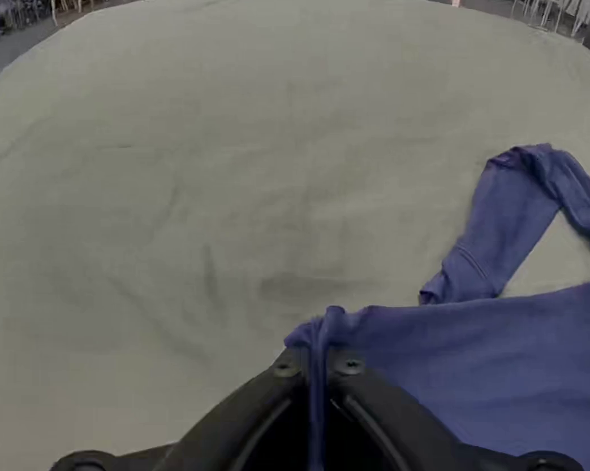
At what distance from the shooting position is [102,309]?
205 mm

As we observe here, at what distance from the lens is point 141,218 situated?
0.254 meters

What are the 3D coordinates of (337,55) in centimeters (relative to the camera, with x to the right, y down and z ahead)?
(6.6, -28.3, 45.0)

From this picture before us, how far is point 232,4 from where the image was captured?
682 millimetres

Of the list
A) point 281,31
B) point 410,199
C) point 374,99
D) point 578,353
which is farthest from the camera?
point 281,31

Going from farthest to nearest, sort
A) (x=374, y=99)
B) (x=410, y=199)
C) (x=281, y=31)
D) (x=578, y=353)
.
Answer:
1. (x=281, y=31)
2. (x=374, y=99)
3. (x=410, y=199)
4. (x=578, y=353)

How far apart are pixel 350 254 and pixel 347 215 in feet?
0.125

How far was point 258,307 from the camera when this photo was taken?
0.209 m

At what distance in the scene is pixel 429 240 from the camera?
0.784ft

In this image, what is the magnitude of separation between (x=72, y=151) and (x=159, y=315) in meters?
0.252

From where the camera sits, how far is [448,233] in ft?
0.795

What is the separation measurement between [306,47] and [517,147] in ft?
1.187

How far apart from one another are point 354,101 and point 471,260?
237 millimetres

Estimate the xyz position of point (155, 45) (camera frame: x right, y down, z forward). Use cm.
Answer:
(-27.4, -35.7, 50.9)

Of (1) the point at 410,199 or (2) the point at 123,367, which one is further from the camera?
(1) the point at 410,199

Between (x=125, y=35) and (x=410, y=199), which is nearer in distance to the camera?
(x=410, y=199)

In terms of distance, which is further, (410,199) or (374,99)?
(374,99)

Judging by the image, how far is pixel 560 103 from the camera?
0.399 metres

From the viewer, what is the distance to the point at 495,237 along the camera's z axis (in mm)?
238

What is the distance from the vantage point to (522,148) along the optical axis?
0.302 m

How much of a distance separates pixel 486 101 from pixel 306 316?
0.396m

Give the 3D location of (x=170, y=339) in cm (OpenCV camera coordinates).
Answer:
(-8.1, 6.9, 19.5)

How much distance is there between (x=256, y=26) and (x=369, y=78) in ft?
1.011
